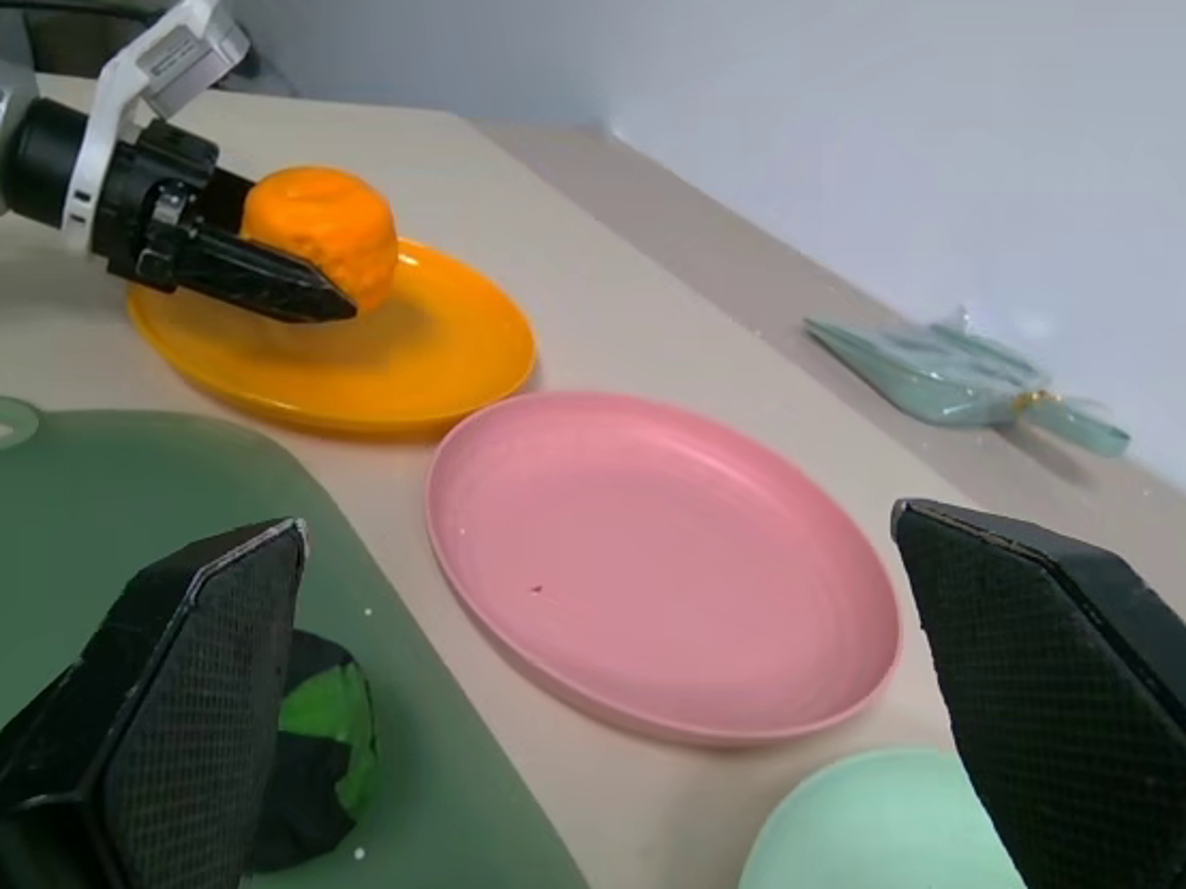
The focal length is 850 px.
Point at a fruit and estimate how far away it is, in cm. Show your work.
Location: (320, 215)
Edges: (261, 181), (395, 267)
Size in the image = sqrt((395 - 261)^2 + (267 - 181)^2) = 159 px
Physical size ≈ 6.6 cm
Distance = focal length * physical size / size in the image = 850 * 6.6 / 159 = 35.3 cm
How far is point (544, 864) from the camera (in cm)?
23.7
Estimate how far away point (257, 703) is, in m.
0.08
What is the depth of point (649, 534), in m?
0.36
